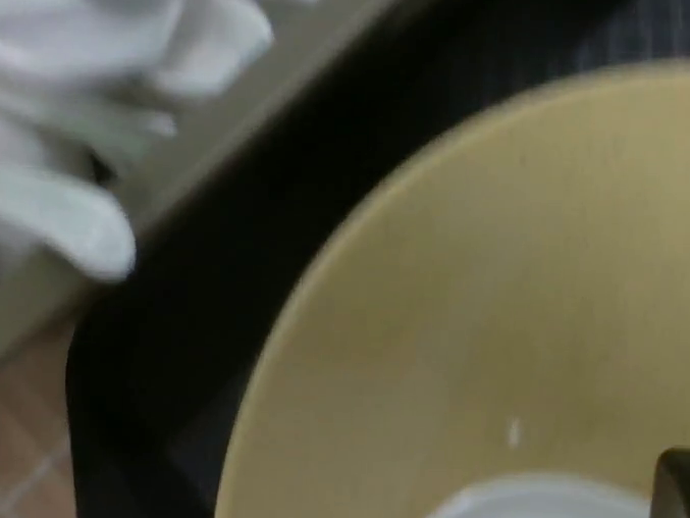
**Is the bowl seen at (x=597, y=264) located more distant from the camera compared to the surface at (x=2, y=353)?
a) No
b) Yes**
b

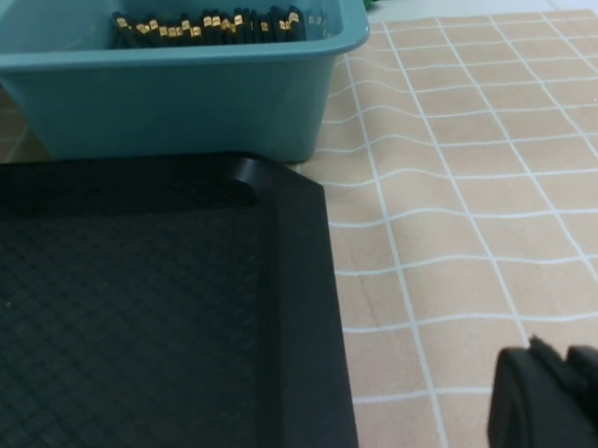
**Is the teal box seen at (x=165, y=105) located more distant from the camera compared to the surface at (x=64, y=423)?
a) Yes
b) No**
a

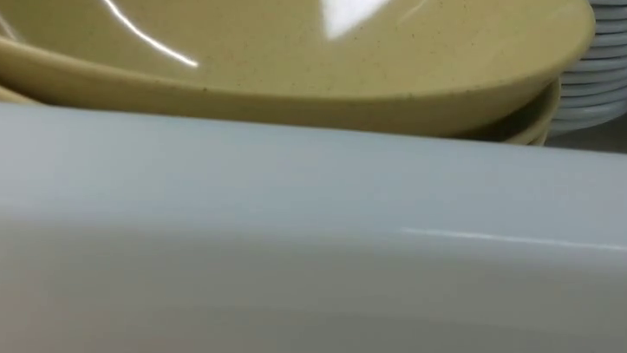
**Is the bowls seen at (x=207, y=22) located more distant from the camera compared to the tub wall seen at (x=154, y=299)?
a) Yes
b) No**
a

